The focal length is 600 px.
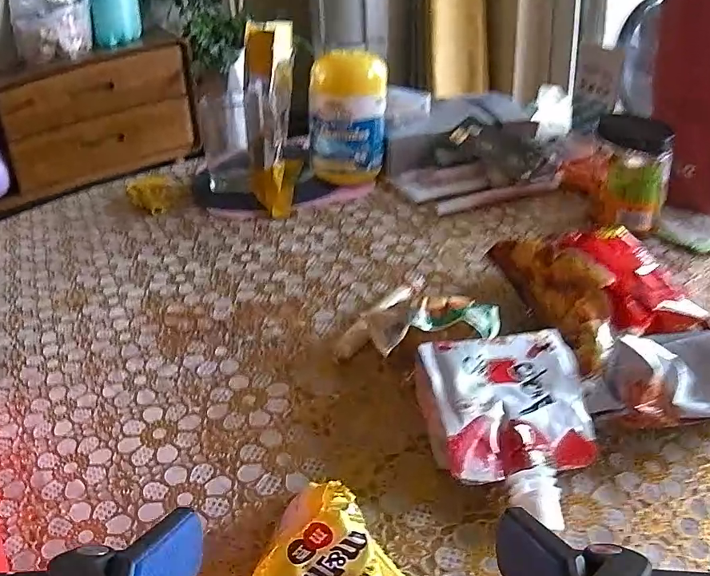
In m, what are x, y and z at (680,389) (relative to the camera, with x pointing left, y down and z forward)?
(-0.145, 0.041, 0.237)

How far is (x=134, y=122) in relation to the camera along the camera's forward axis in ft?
4.75

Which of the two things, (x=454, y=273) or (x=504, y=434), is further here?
(x=454, y=273)

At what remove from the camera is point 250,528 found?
0.23 meters

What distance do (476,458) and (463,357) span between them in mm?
49

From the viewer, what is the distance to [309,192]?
0.49 m

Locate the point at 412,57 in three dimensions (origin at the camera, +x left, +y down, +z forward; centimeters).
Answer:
(-15.8, -64.1, 157.2)

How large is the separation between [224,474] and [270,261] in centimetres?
18.2

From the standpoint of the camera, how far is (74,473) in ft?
0.83

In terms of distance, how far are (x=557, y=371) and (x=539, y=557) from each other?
160mm

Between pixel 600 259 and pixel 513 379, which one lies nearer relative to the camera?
pixel 513 379

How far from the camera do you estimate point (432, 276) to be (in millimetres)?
381

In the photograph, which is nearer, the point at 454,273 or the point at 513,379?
the point at 513,379

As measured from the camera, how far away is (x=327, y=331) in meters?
0.34

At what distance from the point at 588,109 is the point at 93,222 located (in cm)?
46.2

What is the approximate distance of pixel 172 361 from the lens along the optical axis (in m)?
0.32

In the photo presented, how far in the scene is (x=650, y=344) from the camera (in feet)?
0.80

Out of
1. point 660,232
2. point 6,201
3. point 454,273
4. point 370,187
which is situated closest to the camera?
point 454,273

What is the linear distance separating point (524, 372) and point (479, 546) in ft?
0.26

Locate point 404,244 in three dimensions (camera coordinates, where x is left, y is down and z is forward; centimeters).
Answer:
(-3.4, -3.0, 41.7)

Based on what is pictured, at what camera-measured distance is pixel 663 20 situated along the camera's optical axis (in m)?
0.42

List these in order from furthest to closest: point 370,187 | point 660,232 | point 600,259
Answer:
point 370,187 → point 660,232 → point 600,259

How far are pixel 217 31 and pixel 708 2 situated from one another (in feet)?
4.31
